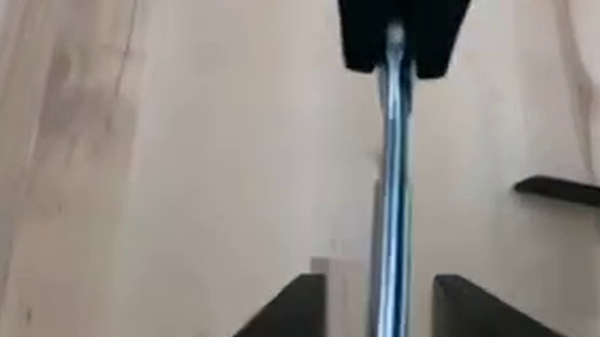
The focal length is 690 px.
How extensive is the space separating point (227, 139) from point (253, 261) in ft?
0.209

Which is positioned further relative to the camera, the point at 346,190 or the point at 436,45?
the point at 346,190

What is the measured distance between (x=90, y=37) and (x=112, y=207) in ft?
0.297

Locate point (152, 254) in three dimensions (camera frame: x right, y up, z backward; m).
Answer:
(-0.067, -0.039, -0.313)

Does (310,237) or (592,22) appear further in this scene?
(592,22)

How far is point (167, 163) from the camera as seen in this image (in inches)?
13.09

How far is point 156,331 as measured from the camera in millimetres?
300

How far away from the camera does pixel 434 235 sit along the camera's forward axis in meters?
0.361

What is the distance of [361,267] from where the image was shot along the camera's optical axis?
34.1 cm

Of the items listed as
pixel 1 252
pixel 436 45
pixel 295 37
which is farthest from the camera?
pixel 295 37

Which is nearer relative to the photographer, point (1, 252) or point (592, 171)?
point (1, 252)

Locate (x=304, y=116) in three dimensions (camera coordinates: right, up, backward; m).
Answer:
(0.002, 0.027, -0.366)

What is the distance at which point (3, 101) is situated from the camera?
32.0cm

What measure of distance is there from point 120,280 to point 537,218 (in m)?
0.229

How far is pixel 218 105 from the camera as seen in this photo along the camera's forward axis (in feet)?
1.159

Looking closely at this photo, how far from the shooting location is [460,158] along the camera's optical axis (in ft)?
1.266

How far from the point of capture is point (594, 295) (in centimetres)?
37.7

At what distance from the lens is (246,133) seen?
13.86 inches

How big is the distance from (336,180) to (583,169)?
162 millimetres

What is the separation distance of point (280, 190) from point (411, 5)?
0.252 m

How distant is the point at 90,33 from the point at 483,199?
225mm

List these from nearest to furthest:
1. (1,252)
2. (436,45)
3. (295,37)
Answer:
1. (436,45)
2. (1,252)
3. (295,37)

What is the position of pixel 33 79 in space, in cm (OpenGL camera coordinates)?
(-12.6, 4.2, -32.8)
